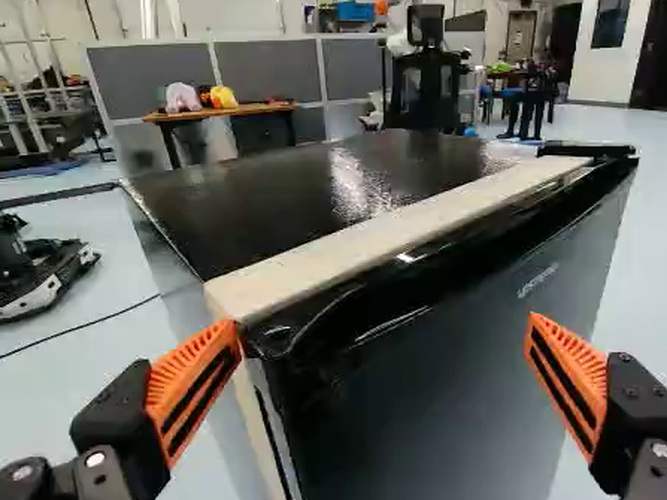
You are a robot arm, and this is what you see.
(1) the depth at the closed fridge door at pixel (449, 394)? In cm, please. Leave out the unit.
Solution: 24
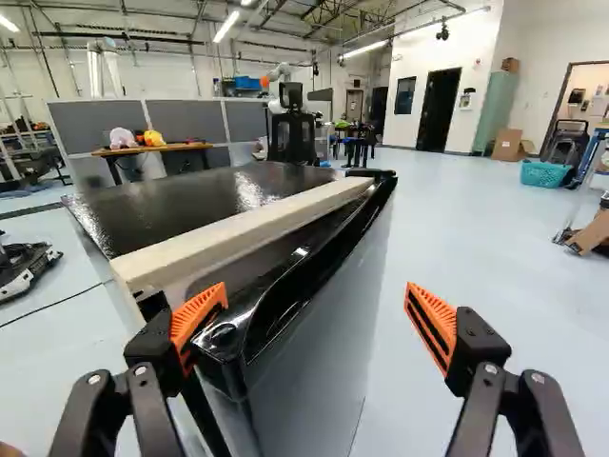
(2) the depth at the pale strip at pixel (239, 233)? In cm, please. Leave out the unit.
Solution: 23
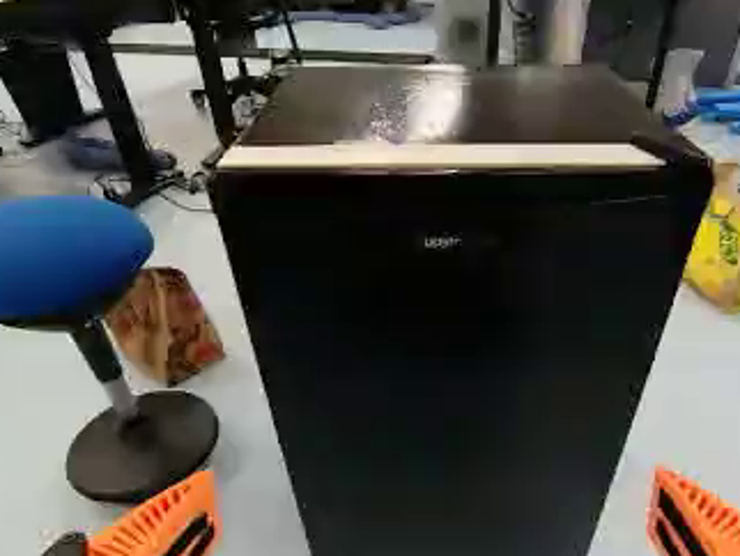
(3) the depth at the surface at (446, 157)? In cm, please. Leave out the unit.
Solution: 54
